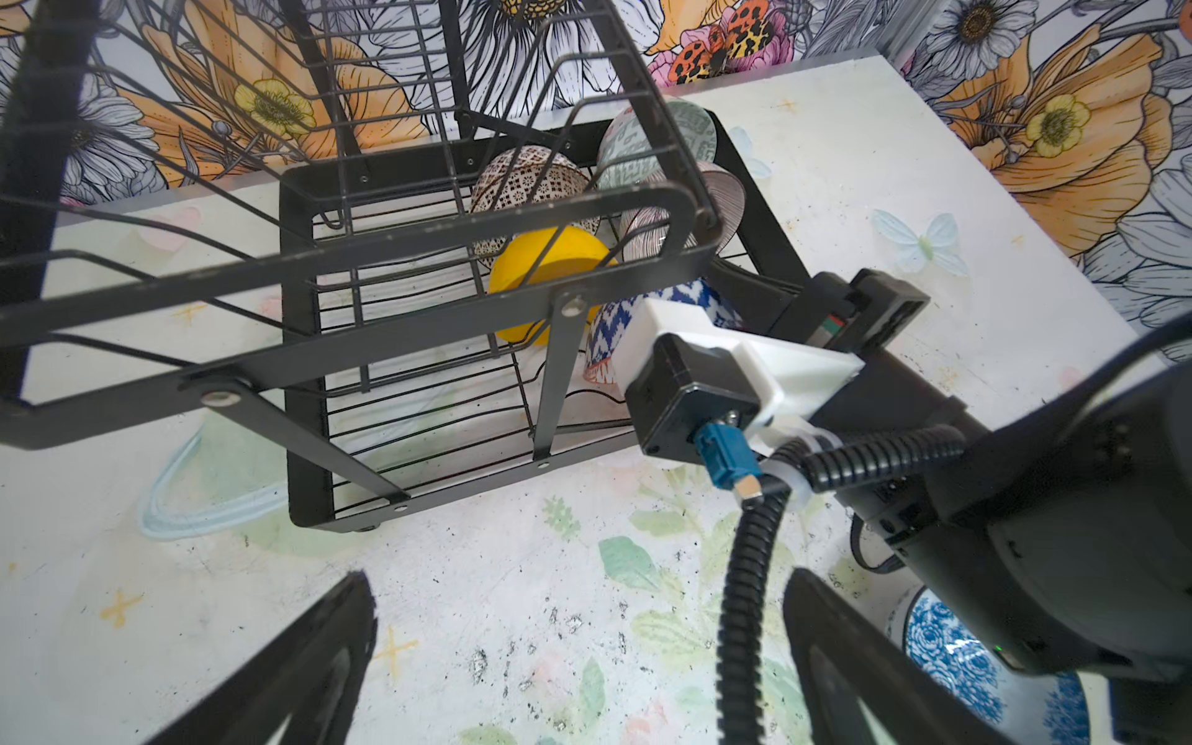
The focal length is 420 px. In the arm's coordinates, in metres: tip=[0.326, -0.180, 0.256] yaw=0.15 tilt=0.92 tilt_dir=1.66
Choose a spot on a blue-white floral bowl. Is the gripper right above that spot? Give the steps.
Blue-white floral bowl: pixel (1037, 709)
Going straight down, the gripper lands at: (552, 585)
Error right in the image: about 0.321 m
Error up in the image: about -0.073 m
Image right, in the arm's axes = (cos(yaw), sin(yaw)) = (cos(0.15), sin(0.15)) = (0.989, 0.149)
Image up, in the arm's axes = (-sin(yaw), cos(yaw)) = (-0.149, 0.989)
Move = error right * image right + error up * image up = 0.321 * (0.989, 0.149) + (-0.073) * (-0.149, 0.989) = (0.328, -0.024) m
Target = tip + move = (0.326, -0.180) + (0.328, -0.024) = (0.654, -0.204) m
Distance to move = sqrt(0.328^2 + (-0.024)^2) = 0.329 m
Lined up (within 0.02 m)? 0.329 >= 0.02, so no
